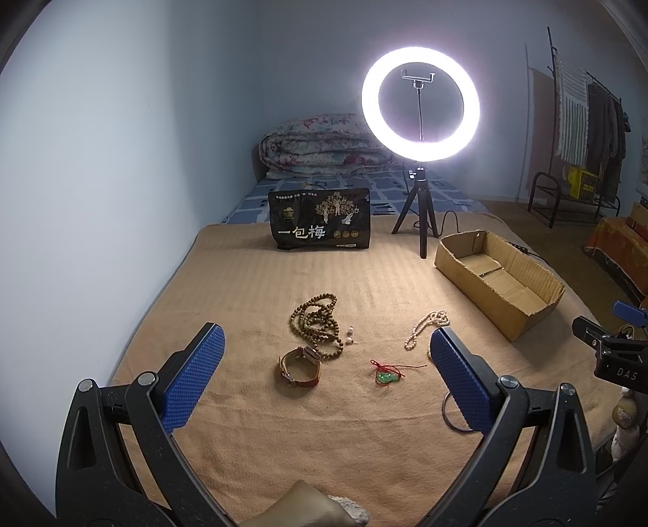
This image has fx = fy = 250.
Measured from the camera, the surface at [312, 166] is 1248 millimetres away.
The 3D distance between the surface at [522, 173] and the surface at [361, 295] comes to 2292 millimetres.
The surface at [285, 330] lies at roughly 387 millimetres from the camera.
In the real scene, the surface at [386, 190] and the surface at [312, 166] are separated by 442 millimetres, point to point.
